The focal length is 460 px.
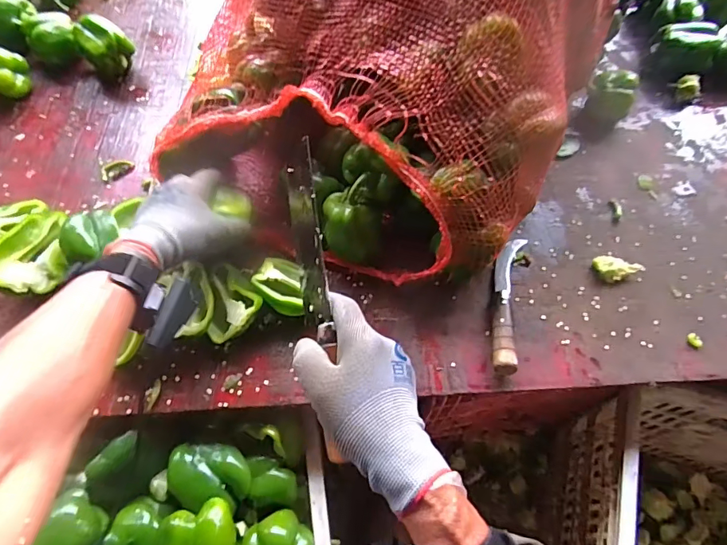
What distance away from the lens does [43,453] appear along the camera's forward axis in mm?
270

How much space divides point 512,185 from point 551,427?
499 millimetres

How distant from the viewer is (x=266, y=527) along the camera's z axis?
1.530 feet

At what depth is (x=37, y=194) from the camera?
0.61 meters

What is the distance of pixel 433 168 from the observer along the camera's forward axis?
0.48 meters

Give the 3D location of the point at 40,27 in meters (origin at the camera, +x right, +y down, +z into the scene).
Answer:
(-0.479, -0.364, 0.685)

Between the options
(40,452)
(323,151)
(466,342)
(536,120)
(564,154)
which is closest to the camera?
(40,452)

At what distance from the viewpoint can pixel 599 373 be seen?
19.63 inches

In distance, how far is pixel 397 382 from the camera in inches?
12.72

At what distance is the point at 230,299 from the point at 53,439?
238 millimetres

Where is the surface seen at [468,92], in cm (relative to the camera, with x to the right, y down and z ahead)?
(10.6, -18.2, 46.8)

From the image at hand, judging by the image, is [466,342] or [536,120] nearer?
[536,120]

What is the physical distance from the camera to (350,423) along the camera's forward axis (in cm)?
30.2

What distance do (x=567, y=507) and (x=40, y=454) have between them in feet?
2.13

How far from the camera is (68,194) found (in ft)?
2.01

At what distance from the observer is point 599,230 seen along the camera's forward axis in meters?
0.60

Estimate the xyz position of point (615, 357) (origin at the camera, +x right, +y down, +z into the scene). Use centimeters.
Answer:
(27.8, 9.4, 50.9)

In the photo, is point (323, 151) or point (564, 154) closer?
point (323, 151)

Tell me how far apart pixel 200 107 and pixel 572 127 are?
0.53 meters

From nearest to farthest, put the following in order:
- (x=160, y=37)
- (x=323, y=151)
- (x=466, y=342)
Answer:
1. (x=466, y=342)
2. (x=323, y=151)
3. (x=160, y=37)

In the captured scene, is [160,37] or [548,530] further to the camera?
[160,37]

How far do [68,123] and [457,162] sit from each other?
0.57 meters

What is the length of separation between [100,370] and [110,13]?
0.74 m
